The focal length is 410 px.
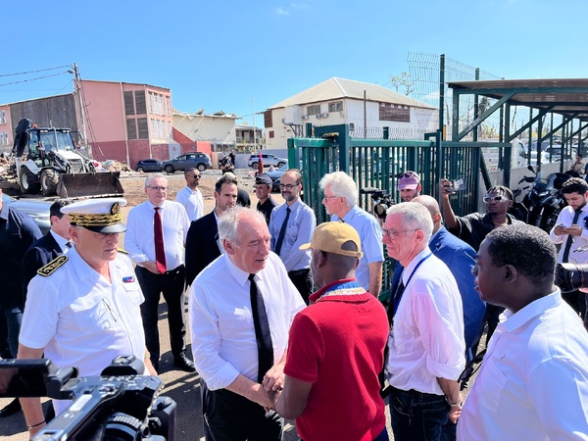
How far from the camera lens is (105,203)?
2160mm

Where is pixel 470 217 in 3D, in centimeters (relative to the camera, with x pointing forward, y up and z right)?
(426, 4, 184)

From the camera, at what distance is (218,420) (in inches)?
81.7

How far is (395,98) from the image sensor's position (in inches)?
1671

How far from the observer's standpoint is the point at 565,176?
7.80 metres

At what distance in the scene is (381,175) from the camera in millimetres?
5105

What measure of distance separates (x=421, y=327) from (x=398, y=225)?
568 millimetres

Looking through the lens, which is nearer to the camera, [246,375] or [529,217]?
[246,375]

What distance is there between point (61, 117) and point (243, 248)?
51.6 m

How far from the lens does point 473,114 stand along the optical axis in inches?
369

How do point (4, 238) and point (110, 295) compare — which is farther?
point (4, 238)

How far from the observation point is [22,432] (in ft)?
10.5

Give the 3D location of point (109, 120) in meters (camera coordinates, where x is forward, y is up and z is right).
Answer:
(44.41, 10.93, -20.09)

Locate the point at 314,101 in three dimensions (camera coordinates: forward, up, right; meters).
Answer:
(42.38, 12.36, 2.09)

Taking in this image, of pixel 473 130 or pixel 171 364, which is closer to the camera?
pixel 171 364

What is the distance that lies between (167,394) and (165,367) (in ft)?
1.74

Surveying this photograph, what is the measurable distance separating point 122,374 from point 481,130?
11148 millimetres

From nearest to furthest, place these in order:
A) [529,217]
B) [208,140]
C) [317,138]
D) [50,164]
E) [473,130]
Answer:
1. [317,138]
2. [529,217]
3. [473,130]
4. [50,164]
5. [208,140]

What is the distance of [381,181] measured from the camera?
16.7 feet

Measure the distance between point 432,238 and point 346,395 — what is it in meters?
1.47

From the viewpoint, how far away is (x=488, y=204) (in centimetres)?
395

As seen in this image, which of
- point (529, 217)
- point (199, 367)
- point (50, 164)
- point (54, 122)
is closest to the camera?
point (199, 367)

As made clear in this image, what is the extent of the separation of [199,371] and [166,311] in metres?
3.92
